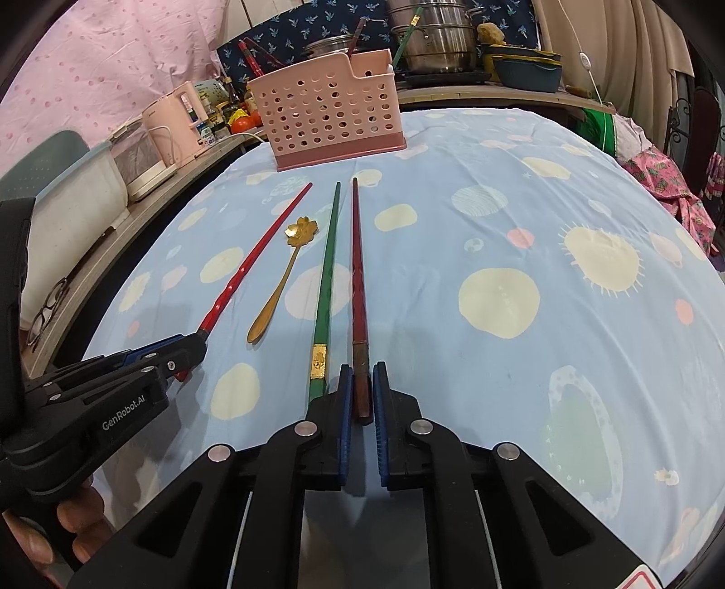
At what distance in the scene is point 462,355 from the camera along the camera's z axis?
124 mm

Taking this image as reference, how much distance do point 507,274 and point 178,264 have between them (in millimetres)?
303

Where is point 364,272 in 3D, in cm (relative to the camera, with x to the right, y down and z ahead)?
(0.0, -2.0, 17.5)

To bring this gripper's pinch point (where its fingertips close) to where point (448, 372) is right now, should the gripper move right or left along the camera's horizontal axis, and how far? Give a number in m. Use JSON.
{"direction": "right", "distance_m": 0.036}

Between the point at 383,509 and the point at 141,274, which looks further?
the point at 141,274

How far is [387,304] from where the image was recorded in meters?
0.154

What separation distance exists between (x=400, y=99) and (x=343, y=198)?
20.71 inches

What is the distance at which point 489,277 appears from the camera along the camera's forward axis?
0.491 feet

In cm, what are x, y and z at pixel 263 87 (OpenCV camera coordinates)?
(-13.0, -28.0, 26.4)

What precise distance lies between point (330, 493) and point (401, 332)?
84 millimetres

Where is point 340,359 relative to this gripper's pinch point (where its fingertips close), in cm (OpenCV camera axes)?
(-1.3, -0.9, 0.8)

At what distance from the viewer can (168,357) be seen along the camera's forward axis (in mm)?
120

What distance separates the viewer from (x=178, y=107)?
520 millimetres

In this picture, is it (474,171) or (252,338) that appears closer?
(252,338)

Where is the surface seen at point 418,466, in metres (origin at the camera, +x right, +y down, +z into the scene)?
(0.014, 0.041, 0.063)

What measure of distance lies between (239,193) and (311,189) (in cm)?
13.2

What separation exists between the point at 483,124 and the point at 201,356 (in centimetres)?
48.6

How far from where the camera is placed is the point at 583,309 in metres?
0.120

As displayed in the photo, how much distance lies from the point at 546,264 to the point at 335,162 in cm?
28.3

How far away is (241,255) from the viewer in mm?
229

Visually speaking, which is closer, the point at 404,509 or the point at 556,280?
the point at 404,509

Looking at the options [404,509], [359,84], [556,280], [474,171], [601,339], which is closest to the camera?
[404,509]

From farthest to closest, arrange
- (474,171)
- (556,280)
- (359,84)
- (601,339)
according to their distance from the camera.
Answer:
(359,84) > (474,171) > (556,280) > (601,339)

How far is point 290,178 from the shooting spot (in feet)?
1.067

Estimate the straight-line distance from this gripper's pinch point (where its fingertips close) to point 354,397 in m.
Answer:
0.016

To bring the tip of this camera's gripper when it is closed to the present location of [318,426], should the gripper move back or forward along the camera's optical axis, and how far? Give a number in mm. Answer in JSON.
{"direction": "back", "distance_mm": 55}

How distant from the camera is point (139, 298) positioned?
0.237 m
